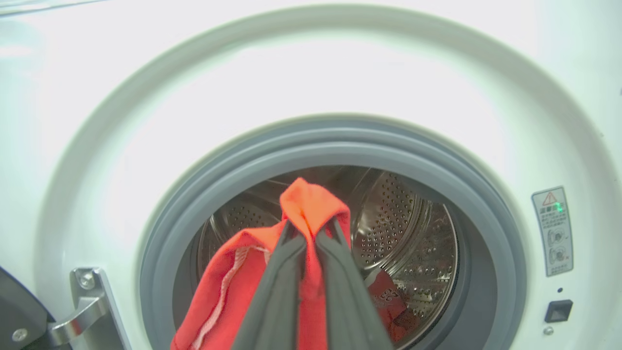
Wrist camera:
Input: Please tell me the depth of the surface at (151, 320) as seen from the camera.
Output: Around 196 mm.
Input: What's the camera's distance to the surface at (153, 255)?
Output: Around 179 mm.
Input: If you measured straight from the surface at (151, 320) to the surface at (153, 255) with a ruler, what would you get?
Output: Around 64 mm.
